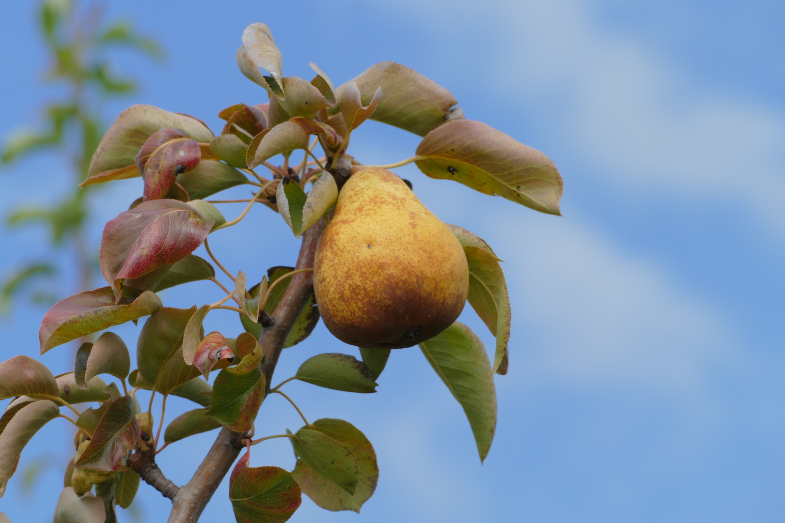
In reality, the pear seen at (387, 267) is 3 in wide.
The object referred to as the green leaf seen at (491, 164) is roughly 3 in long.
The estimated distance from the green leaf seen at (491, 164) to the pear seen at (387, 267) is 4 in.
